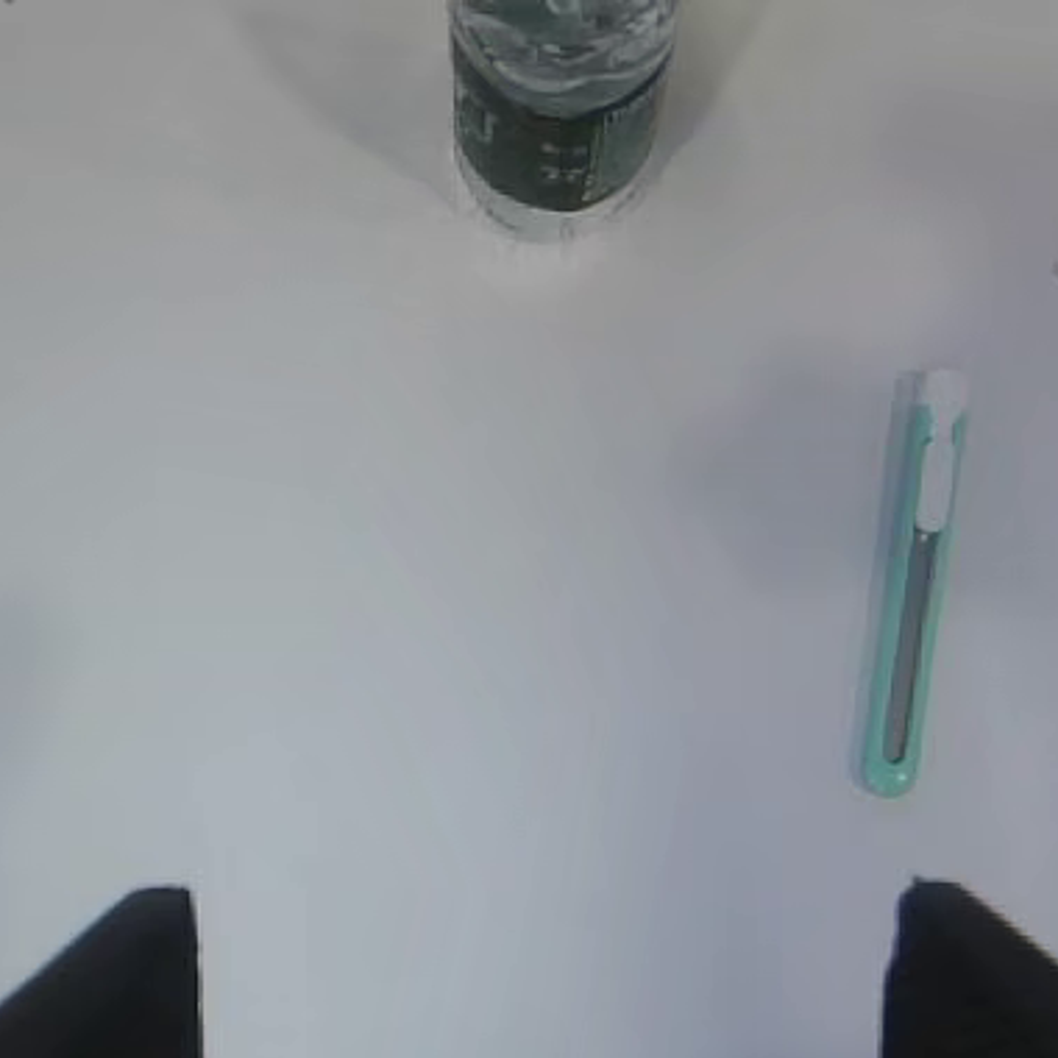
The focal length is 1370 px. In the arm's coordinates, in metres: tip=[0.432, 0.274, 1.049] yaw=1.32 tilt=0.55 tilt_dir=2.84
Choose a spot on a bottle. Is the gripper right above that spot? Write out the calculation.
Bottle: pixel (555, 76)
Going straight down, the gripper lands at: (495, 907)
Gap right in the picture ≈ 0.011 m
Gap up in the picture ≈ 0.202 m
Picture right, in the arm's axes = (cos(yaw), sin(yaw)) = (cos(1.32), sin(1.32)) = (0.248, 0.969)
Picture up, in the arm's axes = (-sin(yaw), cos(yaw)) = (-0.969, 0.248)
Move = gap right * picture right + gap up * picture up = 0.011 * (0.248, 0.969) + 0.202 * (-0.969, 0.248) = (-0.193, 0.061) m
New position = tip + move = (0.432, 0.274) + (-0.193, 0.061) = (0.239, 0.335) m
Distance to move = sqrt((-0.193)^2 + 0.061^2) = 0.202 m
Lined up (within 0.02 m)? 0.202 >= 0.02, so no
